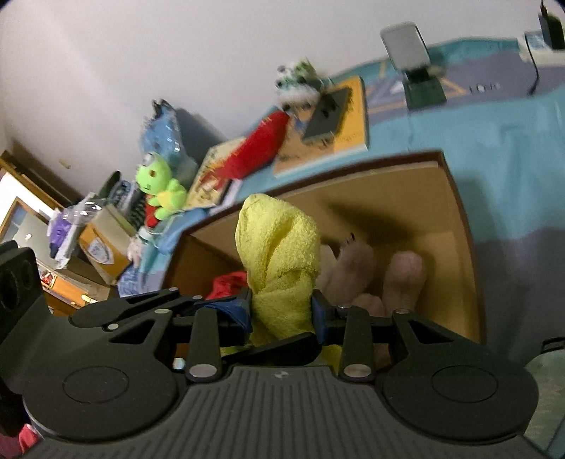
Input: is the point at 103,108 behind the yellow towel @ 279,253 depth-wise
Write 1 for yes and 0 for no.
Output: 1
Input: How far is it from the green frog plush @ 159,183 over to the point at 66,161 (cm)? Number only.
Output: 106.1
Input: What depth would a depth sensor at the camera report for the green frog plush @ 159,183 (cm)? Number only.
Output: 60.2
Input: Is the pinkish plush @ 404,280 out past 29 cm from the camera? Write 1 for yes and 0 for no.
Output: 0
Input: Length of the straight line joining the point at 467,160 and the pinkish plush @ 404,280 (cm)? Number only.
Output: 18.0
